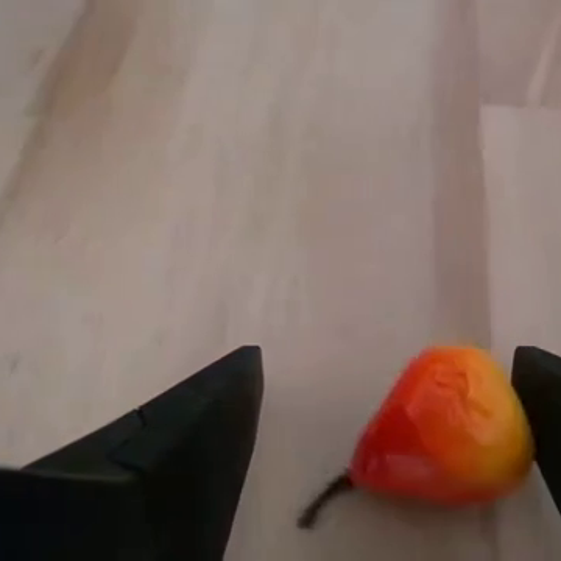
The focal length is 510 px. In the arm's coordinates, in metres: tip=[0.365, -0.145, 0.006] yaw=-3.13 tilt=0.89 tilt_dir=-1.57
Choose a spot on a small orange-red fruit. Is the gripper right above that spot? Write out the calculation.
Small orange-red fruit: pixel (444, 429)
Going straight down, the gripper lands at: (389, 386)
Gap right in the picture ≈ 0.008 m
Gap up in the picture ≈ -0.016 m
Picture right, in the arm's axes = (cos(yaw), sin(yaw)) = (cos(-3.13), sin(-3.13)) = (-1.000, -0.012)
Picture up, in the arm's axes = (-sin(yaw), cos(yaw)) = (0.012, -1.000)
Move = gap right × picture right + gap up × picture up = 0.008 × (-1.000, -0.012) + (-0.016) × (0.012, -1.000) = (-0.008, 0.016) m
Target = tip + move = (0.365, -0.145) + (-0.008, 0.016) = (0.357, -0.129) m
Length of the move = √((-0.008)² + 0.016²) = 0.018 m
Lined up (within 0.02 m)? 0.018 < 0.02, so yes
